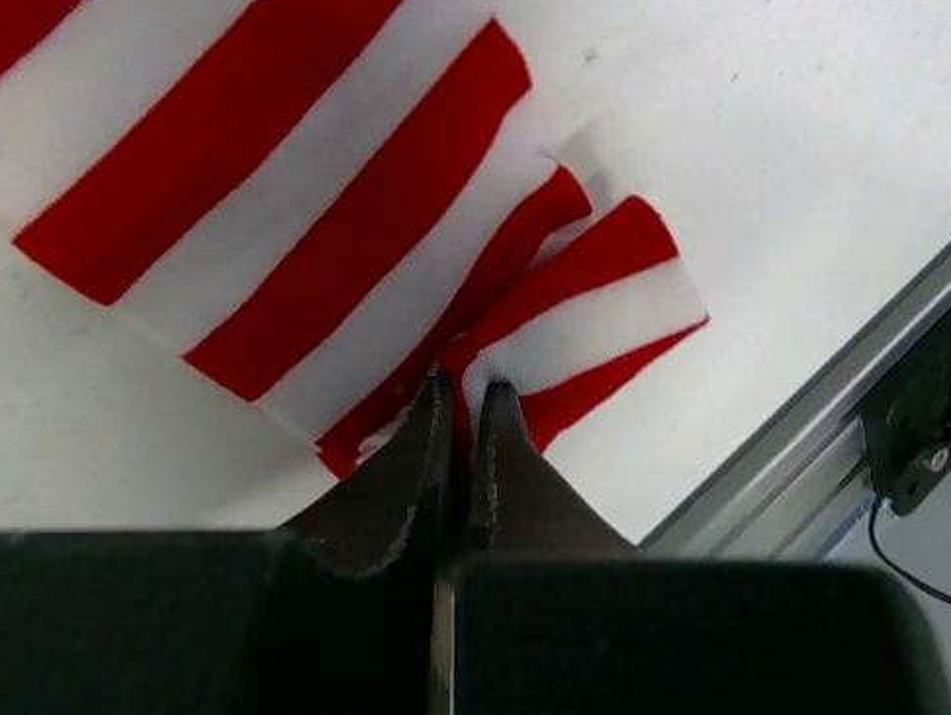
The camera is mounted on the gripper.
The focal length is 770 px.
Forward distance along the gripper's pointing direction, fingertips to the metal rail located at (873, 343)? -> For the fingertips to be even with the metal rail located at (873, 343), the arm must advance 3.1 in.
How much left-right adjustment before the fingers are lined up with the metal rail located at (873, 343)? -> Taken left-right from the claw, the metal rail located at (873, 343) is located 5.2 in to the right.
